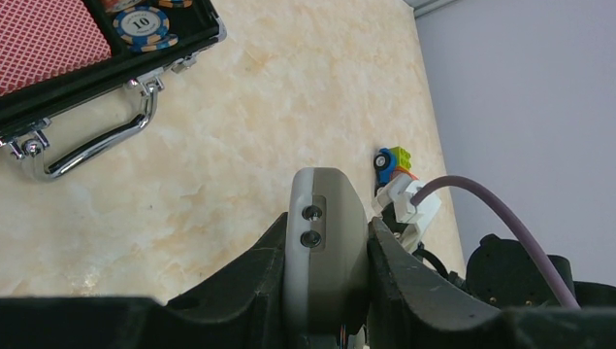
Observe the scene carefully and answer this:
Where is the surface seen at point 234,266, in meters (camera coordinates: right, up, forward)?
(-0.017, -0.021, 0.098)

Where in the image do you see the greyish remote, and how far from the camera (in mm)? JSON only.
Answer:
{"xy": [327, 230], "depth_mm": 107}

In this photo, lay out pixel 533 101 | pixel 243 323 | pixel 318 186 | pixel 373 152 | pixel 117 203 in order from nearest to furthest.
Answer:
1. pixel 243 323
2. pixel 318 186
3. pixel 117 203
4. pixel 373 152
5. pixel 533 101

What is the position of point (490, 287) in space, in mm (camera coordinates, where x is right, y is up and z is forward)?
(123, -76, 276)

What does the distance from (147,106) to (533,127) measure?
0.766 meters

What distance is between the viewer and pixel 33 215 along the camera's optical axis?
26.5cm

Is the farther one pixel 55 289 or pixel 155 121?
pixel 155 121

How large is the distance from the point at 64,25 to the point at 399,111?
0.561 meters

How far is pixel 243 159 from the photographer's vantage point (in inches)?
16.35

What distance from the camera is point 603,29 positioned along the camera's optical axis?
74.7 centimetres

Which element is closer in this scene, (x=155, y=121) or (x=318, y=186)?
(x=318, y=186)

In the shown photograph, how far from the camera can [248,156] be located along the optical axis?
0.423 m

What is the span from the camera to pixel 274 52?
487 mm

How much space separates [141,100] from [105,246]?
11.1 centimetres

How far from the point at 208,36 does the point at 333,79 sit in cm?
25.7

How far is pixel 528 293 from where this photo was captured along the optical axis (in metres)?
0.265

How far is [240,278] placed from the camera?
9.0cm

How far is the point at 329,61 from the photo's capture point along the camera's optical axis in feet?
1.916
